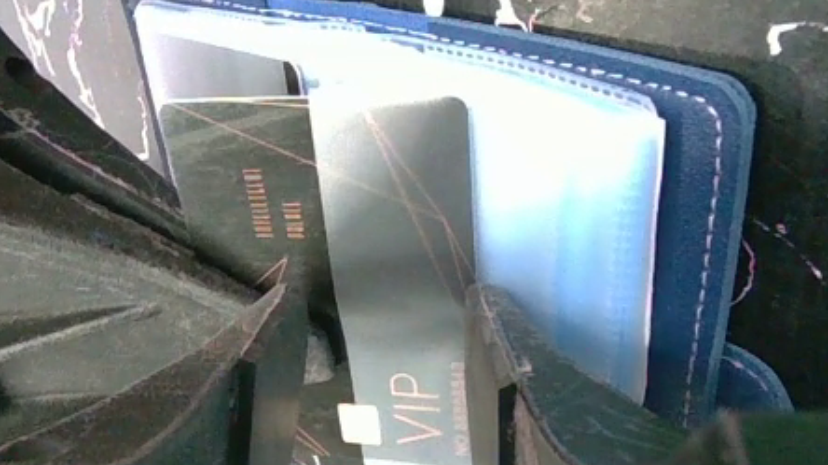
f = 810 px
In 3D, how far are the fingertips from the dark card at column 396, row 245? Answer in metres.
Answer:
0.011
